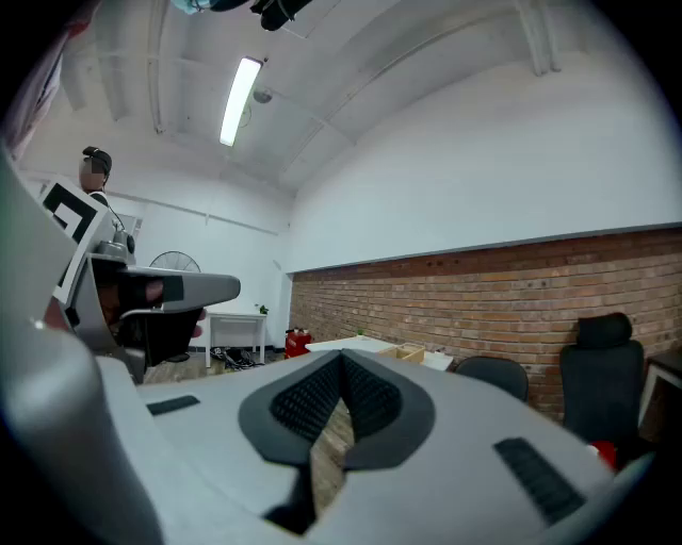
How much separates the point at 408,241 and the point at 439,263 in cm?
26.4

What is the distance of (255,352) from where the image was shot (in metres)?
2.197

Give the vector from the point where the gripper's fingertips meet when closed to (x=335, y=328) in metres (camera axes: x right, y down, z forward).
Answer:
(-0.059, 0.597, 1.587)

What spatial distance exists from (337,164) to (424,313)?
6.929 feet

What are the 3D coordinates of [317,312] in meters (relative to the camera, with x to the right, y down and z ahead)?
(-0.309, 0.558, 2.009)

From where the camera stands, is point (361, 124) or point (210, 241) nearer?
point (361, 124)

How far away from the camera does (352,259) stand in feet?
4.836

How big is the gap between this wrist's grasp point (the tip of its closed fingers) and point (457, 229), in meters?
1.035

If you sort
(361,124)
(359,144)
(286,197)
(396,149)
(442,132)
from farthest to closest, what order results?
(286,197) → (359,144) → (361,124) → (396,149) → (442,132)

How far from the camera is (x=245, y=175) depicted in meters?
2.393

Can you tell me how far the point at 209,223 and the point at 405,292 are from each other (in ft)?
9.283

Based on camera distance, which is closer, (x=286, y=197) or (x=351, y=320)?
(x=351, y=320)

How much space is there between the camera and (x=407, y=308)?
1.127 metres

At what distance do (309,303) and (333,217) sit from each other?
119.5 cm

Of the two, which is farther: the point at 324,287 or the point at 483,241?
the point at 324,287

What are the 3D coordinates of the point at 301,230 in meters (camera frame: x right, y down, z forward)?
(-0.635, -0.613, 2.468)

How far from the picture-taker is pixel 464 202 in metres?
0.794

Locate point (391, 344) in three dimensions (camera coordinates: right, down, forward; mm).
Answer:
(389, 582, 1144)

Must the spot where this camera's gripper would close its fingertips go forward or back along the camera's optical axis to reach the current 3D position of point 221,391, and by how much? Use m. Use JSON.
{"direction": "back", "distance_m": 0.057}

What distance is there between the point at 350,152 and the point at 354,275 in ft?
5.200

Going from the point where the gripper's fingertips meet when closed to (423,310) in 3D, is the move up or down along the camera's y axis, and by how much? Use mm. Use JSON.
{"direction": "down", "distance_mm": 235}

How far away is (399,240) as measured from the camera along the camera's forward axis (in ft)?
3.692

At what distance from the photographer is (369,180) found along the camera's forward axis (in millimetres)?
1467

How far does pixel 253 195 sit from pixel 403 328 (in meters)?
2.999

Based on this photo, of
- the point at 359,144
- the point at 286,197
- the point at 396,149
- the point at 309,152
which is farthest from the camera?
the point at 286,197

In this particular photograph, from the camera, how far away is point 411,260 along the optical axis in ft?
3.831

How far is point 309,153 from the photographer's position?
6.742 ft
